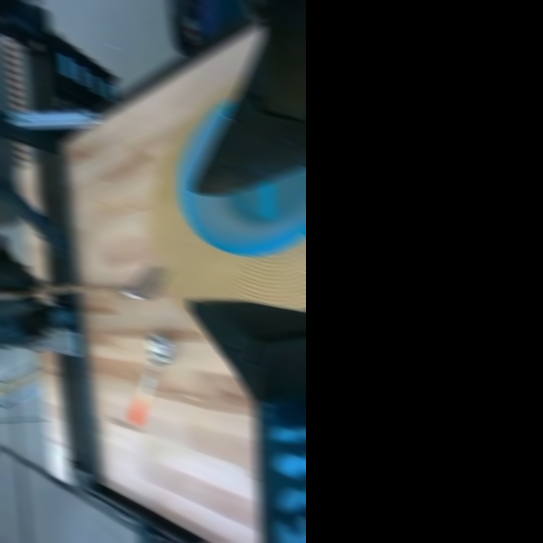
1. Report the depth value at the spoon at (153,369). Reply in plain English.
The spoon at (153,369) sits 18.3 in from the camera.
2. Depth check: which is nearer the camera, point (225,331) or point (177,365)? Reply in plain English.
Of point (225,331) and point (177,365), the shallower in depth is point (225,331).
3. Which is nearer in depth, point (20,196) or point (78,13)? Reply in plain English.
Point (20,196) and point (78,13) differ in depth, and the closer of them is point (20,196).
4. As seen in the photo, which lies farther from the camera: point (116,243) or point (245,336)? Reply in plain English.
Ranking point (116,243) and point (245,336) by depth, the farther comes out as point (116,243).
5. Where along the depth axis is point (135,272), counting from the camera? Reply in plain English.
Point (135,272) is at a depth of 18.8 in.
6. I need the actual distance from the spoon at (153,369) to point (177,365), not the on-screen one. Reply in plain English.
Measured point to point, the spoon at (153,369) and point (177,365) are 1.9 in apart.
